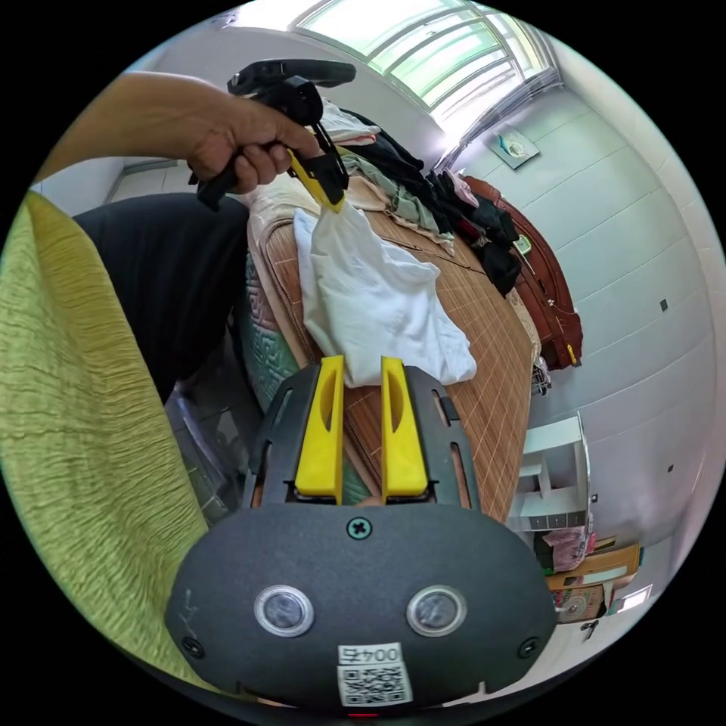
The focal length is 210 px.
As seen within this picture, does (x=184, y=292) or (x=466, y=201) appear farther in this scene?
(x=466, y=201)

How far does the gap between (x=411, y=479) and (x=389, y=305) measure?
36.5cm

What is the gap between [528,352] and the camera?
1531mm

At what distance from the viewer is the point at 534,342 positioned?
1.785m

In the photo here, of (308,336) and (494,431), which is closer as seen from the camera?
(308,336)

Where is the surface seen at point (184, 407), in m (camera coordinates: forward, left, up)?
(0.550, 0.607, -0.128)

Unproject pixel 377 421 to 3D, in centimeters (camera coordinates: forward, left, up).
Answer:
(30.1, -1.7, -7.5)

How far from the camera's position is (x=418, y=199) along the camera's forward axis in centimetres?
76.6

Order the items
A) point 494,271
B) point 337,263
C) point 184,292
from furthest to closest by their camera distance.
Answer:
point 494,271
point 337,263
point 184,292

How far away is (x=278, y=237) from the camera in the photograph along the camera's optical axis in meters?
0.305

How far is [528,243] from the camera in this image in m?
1.723

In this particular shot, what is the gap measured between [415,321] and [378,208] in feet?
1.842

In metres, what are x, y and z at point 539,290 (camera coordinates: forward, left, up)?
(1.755, -1.892, 0.858)

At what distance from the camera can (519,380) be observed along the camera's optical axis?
38.90 inches

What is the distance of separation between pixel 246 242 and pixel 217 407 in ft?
2.378

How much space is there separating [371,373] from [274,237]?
0.928ft

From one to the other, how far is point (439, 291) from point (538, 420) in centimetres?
254.5

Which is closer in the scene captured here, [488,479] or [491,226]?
[488,479]

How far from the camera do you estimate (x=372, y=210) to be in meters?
0.659

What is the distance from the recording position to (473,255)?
1.544 meters

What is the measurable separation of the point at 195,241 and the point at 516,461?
1.065 metres

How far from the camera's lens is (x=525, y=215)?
1.683m

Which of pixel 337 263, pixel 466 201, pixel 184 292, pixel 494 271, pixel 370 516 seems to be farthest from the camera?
pixel 494 271
